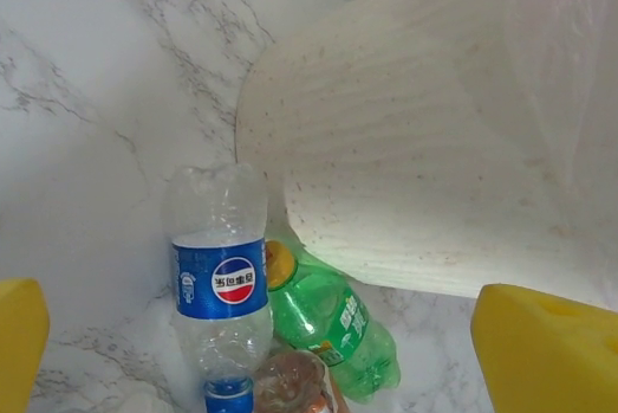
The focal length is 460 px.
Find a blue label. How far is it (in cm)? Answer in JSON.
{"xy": [221, 284], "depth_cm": 26.0}
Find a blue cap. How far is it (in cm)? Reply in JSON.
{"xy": [228, 399], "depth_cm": 27.9}
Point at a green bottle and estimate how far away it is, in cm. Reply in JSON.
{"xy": [320, 317], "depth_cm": 31.9}
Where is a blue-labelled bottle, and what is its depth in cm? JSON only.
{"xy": [213, 207], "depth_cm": 26.2}
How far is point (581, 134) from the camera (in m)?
0.184
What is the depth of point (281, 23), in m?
0.414
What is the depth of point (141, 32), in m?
0.309
